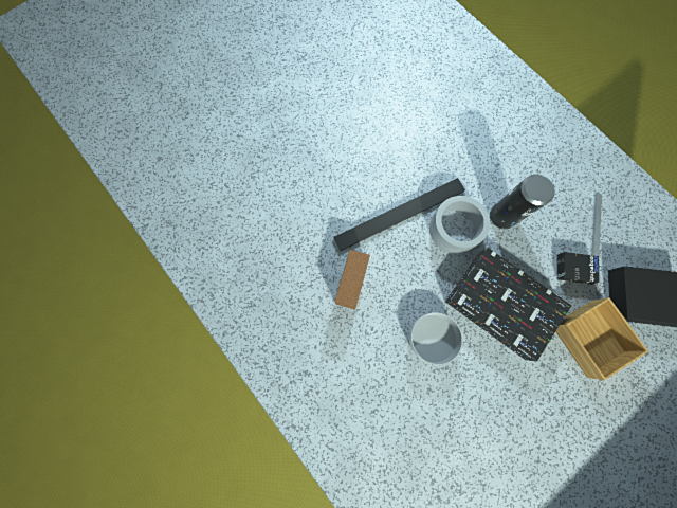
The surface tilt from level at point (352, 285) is 0°.
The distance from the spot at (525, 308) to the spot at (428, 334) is 7 in.
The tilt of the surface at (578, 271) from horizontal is 0°.
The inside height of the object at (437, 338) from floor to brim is 1 in.
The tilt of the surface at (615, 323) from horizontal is 89°.
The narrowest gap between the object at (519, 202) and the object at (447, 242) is 1 in.
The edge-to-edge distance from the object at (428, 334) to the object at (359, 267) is 4 in.
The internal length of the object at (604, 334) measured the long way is 4 in.
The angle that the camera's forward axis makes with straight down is 13°.
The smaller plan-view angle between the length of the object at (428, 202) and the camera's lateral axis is 26°.
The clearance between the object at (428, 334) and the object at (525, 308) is 1 in.
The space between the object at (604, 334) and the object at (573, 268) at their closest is 1 in.
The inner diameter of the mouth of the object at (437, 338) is 3 in.
